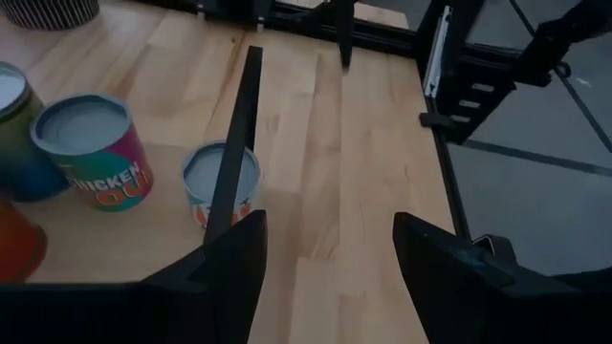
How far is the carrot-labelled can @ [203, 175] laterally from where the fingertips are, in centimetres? left: 10.0
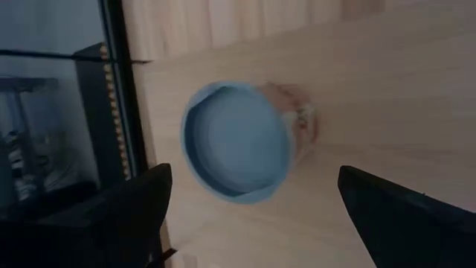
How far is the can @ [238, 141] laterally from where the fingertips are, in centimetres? left: 1.1
